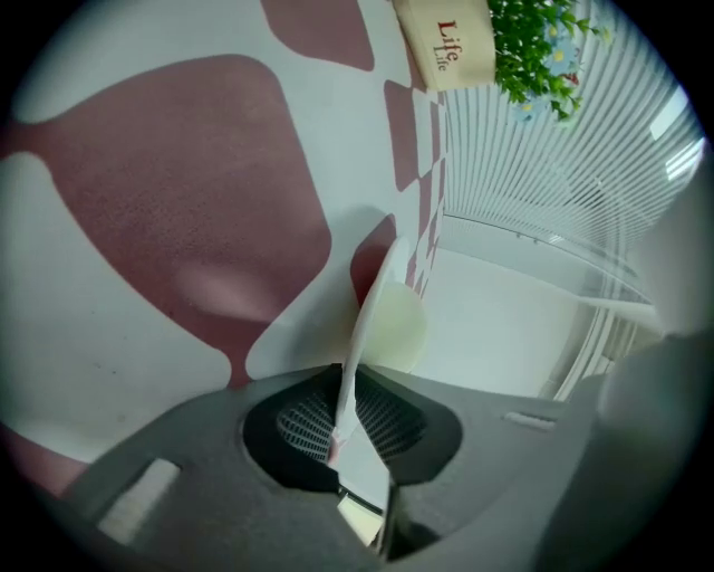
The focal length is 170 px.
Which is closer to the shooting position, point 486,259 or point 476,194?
point 476,194

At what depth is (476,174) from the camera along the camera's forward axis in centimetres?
41.3

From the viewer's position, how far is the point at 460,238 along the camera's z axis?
1.150 m

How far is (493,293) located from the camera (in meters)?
1.468

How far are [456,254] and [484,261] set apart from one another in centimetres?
31.3

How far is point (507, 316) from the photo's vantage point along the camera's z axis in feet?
4.518

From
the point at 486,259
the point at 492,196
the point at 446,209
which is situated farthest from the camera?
the point at 486,259

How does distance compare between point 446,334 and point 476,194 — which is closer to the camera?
point 476,194

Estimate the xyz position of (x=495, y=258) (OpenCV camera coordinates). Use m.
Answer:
(1.288, -0.242, 1.261)

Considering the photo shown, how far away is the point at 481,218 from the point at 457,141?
1.735 feet

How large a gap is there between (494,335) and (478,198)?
5.222ft

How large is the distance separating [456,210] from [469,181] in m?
0.282

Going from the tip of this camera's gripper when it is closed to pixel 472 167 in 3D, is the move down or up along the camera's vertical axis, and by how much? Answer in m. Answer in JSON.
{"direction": "up", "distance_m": 0.415}

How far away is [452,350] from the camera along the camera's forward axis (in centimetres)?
167.9

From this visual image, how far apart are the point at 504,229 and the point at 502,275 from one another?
1079 millimetres

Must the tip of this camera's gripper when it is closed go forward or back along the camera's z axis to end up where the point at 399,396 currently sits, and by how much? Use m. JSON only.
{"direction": "back", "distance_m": 0.047}

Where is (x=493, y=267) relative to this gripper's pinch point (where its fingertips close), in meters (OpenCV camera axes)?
(1.450, -0.238, 1.356)

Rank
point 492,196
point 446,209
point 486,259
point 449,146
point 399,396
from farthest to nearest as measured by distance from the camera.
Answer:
point 486,259 > point 446,209 > point 492,196 > point 449,146 > point 399,396

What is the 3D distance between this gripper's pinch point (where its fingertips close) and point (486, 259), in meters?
1.906

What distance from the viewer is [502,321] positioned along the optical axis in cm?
139.9

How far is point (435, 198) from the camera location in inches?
9.63

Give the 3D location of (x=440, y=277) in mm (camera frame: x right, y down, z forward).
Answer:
(971, -85, 1792)

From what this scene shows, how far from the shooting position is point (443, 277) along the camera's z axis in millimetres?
1770

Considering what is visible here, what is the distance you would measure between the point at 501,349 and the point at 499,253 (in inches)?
41.79

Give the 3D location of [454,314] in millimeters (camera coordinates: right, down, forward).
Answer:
(1108, 327, 1692)

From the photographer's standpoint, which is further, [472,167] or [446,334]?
[446,334]

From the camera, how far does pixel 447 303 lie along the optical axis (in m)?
1.742
